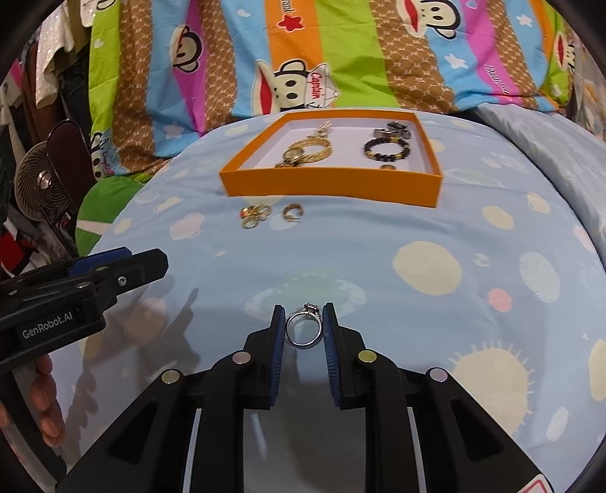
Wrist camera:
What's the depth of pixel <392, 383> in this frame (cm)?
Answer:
6.2cm
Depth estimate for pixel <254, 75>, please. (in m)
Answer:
0.461m
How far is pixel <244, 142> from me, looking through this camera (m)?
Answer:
0.354m
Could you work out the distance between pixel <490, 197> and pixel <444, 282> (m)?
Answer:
0.129m
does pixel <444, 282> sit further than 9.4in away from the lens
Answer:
Nope
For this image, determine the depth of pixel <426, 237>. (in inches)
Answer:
6.2in
